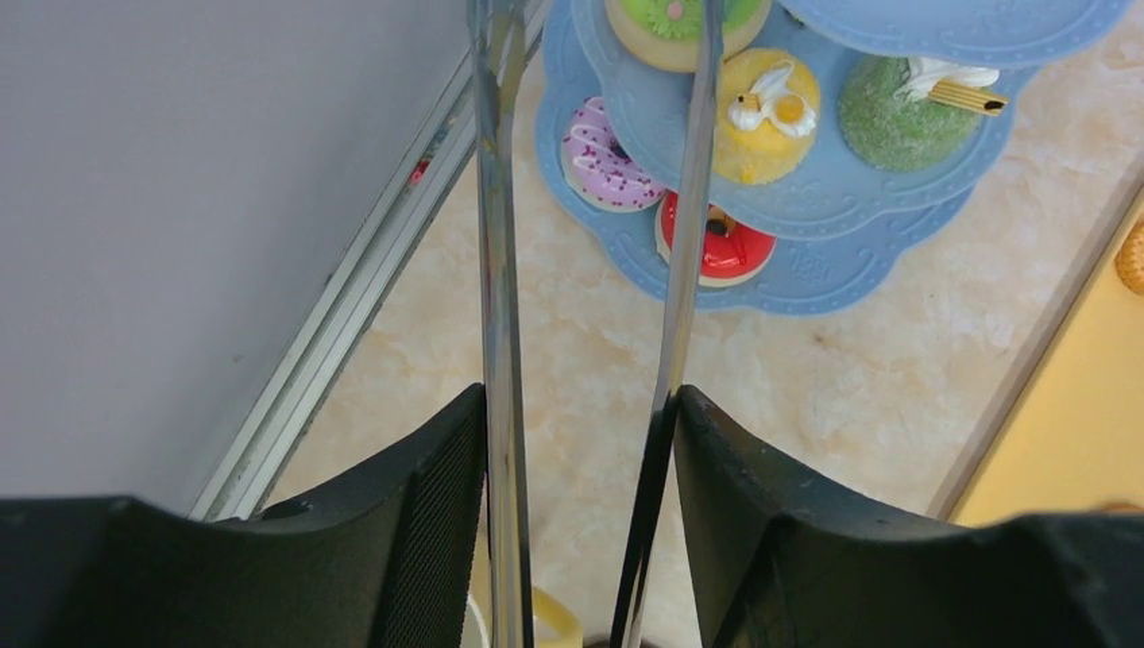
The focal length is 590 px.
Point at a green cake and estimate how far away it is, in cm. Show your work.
Pixel: (903, 134)
Opposite edges: (847, 80), (946, 156)
Span in the image = √((946 − 847)² + (156 − 80)²) = 125 px
True span ≈ 5.2 cm
Distance = focal length × true span / span in the image = 590 × 5.2 / 125 = 24.5 cm
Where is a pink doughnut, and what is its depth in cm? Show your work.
Pixel: (606, 176)
Opposite edges: (570, 120), (635, 211)
Span in the image = √((635 − 570)² + (211 − 120)²) = 112 px
True span ≈ 6.1 cm
Distance = focal length × true span / span in the image = 590 × 6.1 / 112 = 32.1 cm
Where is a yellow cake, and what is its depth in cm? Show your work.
Pixel: (768, 87)
Opposite edges: (763, 182), (773, 49)
Span in the image = √((773 − 763)² + (182 − 49)²) = 133 px
True span ≈ 5.2 cm
Distance = focal length × true span / span in the image = 590 × 5.2 / 133 = 23.1 cm
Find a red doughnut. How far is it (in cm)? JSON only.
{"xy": [737, 246], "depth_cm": 31.6}
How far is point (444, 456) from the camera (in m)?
0.098
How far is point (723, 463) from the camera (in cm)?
9.6
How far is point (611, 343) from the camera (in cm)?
34.9
